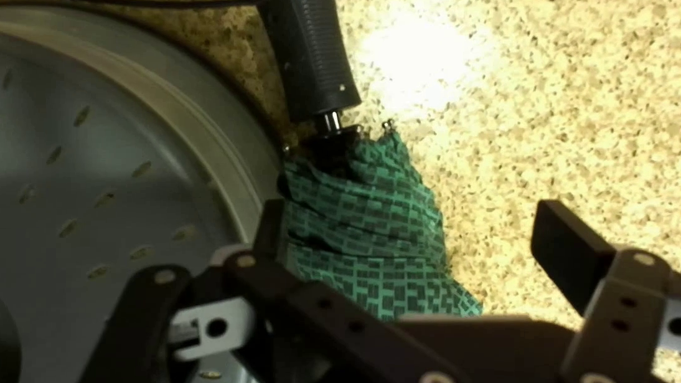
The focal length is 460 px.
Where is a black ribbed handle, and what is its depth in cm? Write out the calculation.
Position in the image: (298, 10)
Edge pixels: (275, 55), (341, 36)
Apparent size = √((341 - 275)² + (55 - 36)²) = 69 px
Real size ≈ 2.9 cm
Depth = focal length × real size / apparent size = 460 × 2.9 / 69 = 19.3 cm
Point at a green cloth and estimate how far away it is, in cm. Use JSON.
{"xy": [365, 220], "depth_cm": 18.6}
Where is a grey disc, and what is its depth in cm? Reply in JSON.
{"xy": [102, 152], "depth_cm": 14.4}
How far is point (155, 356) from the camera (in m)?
0.084
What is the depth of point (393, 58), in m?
0.231
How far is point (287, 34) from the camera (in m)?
0.187
